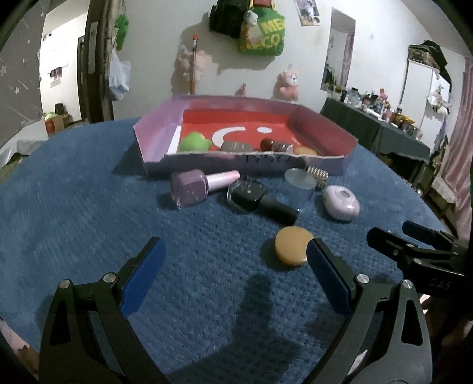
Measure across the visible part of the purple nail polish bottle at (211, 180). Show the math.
Actual size ≈ 8.0 cm
Opposite edges: (170, 193), (239, 172)
Apparent size = √((239 − 170)² + (193 − 172)²) = 72 px
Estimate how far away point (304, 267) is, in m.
0.139
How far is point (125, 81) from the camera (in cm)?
72.1
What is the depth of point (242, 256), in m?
0.147
